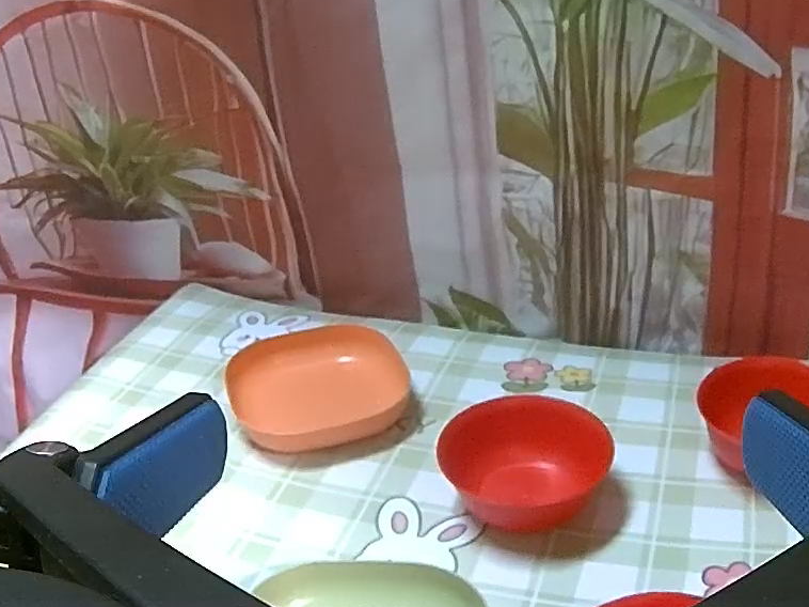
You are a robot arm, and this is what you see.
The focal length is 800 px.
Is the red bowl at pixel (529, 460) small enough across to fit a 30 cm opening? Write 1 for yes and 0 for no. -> 1
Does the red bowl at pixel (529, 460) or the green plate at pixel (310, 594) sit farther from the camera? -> The red bowl.
